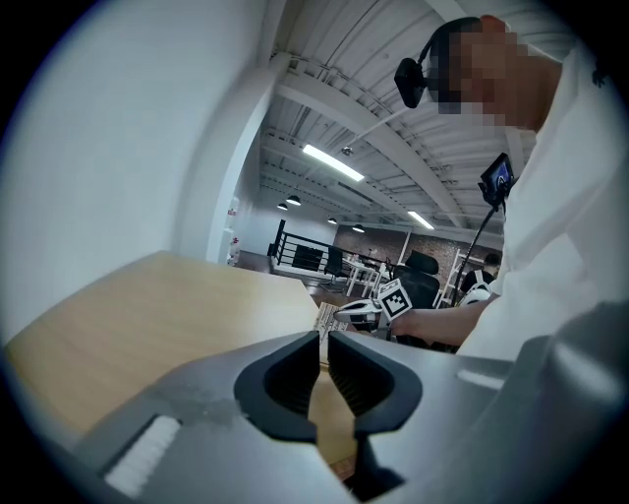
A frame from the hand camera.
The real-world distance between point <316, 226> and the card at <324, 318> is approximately 448 cm.
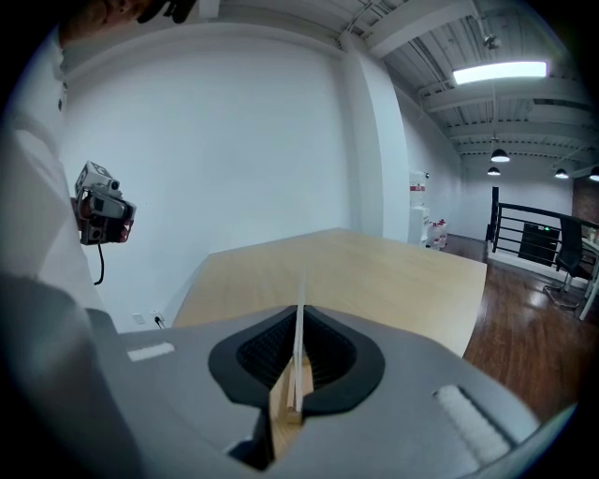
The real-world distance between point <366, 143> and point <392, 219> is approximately 72 cm.
